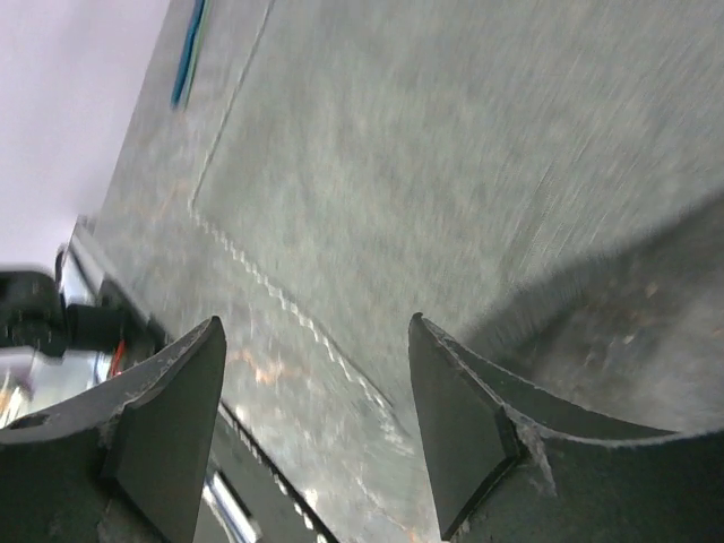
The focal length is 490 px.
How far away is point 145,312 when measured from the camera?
21.73 inches

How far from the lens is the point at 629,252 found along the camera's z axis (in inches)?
9.29

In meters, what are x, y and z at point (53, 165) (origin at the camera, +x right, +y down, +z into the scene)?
(-0.481, -0.165, 0.720)

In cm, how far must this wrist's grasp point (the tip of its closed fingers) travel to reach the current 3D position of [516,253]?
15.9

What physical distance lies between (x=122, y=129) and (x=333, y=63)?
1.695 ft

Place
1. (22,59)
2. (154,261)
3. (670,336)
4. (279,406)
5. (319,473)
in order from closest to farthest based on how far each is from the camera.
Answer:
1. (670,336)
2. (319,473)
3. (279,406)
4. (154,261)
5. (22,59)

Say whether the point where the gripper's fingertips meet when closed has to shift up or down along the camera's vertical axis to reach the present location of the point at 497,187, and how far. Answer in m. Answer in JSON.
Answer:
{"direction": "up", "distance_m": 0.065}

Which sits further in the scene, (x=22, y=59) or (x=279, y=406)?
(x=22, y=59)

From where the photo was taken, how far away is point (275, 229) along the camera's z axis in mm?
417

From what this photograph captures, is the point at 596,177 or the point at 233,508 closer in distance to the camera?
the point at 596,177

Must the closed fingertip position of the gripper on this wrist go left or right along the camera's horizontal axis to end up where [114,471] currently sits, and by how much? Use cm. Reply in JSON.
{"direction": "left", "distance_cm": 2.1}

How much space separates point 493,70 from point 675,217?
0.136 metres

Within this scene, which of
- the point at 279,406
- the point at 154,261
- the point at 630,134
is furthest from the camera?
the point at 154,261

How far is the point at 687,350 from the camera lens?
0.215m

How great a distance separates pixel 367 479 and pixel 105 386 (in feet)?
0.816

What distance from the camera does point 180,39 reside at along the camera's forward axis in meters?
0.627

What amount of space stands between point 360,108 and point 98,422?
0.340 m

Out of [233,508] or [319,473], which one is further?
[233,508]

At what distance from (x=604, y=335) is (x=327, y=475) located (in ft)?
0.647

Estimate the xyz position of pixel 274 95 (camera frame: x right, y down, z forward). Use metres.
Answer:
(-0.083, -0.166, 0.456)

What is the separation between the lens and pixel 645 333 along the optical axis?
8.91 inches

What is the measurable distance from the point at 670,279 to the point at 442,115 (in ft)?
0.540

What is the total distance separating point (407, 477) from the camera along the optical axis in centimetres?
28.9

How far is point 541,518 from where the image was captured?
0.064m

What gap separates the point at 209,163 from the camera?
0.516 m

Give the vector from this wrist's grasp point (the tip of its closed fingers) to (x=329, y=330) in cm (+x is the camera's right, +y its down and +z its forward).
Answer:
(-1.0, 2.5, 20.3)

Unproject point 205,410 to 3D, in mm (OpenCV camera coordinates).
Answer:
(-40, 35, 121)
